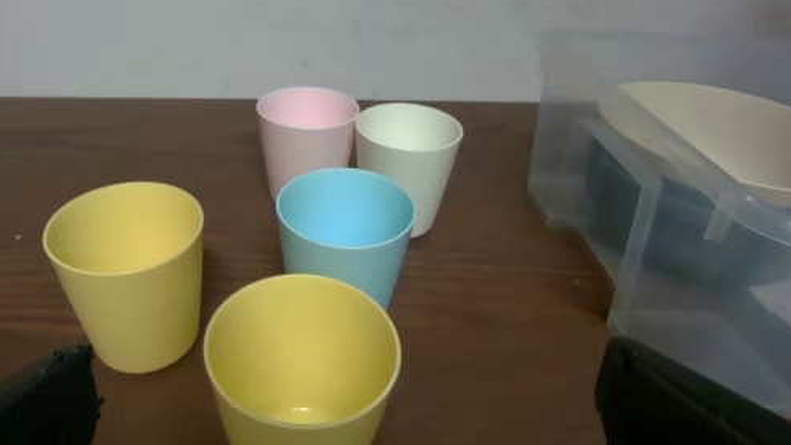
Input: If the picture were mirrored horizontally, on which side of the yellow cup at (x=123, y=245) would the blue cup at (x=345, y=211) show up, right or left?
Output: left
Input: If a sideways scanning beam hits the blue cup at (x=345, y=211) after the yellow cup at (x=123, y=245), is it travelling toward the left or right?
Output: right
Input: If the image were mistakenly rotated 180 degrees, which side of centre would the container at (x=727, y=267) land on, left or right?
Output: left
